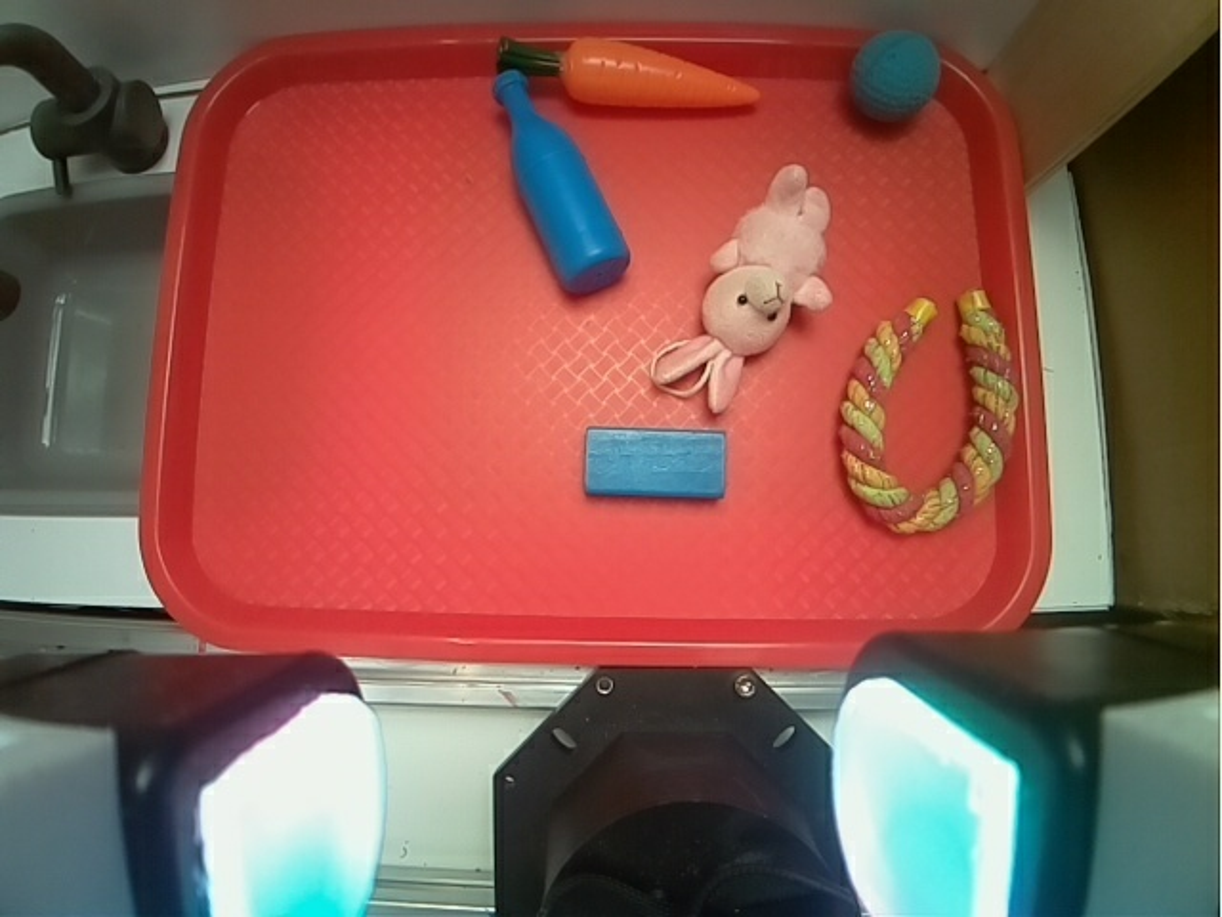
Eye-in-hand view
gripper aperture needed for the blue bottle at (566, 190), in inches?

Best guess: 1.3 inches.

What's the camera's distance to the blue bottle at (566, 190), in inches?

The camera is 10.9 inches from the blue bottle at (566, 190).

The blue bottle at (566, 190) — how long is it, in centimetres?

That's around 11.3 centimetres.

